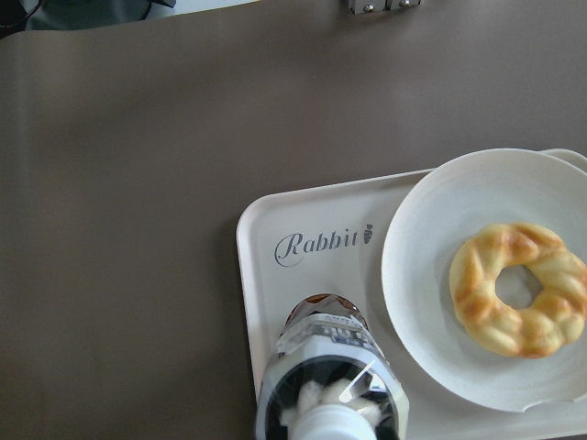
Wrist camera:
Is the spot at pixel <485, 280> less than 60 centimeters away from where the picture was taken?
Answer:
yes
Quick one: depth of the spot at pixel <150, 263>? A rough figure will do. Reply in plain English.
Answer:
From where the picture was taken, the spot at pixel <150, 263> is about 38 centimeters away.
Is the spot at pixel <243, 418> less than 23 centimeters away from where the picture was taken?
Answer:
no
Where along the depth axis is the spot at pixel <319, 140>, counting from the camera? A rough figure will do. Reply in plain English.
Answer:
The camera sees the spot at pixel <319, 140> at a depth of 38 centimeters.
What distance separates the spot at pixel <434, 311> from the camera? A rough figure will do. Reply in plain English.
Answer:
The range from the camera to the spot at pixel <434, 311> is 35 centimeters.
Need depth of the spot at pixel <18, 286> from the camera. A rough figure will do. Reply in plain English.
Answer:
As far as I can tell, the spot at pixel <18, 286> is 39 centimeters from the camera.
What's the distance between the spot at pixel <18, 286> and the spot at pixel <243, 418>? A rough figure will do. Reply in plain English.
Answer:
Measured in 3D, the distance from the spot at pixel <18, 286> to the spot at pixel <243, 418> is 24 centimeters.
